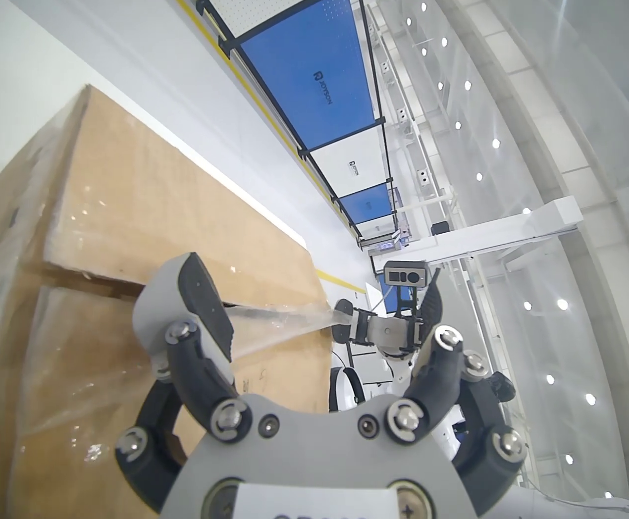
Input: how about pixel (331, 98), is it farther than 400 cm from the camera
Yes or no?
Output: no
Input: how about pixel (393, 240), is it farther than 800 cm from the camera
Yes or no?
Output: no
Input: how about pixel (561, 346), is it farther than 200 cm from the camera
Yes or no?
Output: yes
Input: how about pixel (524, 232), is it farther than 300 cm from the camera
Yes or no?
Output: yes
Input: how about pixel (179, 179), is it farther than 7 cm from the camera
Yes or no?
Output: yes
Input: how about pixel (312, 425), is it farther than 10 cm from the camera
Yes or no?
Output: no
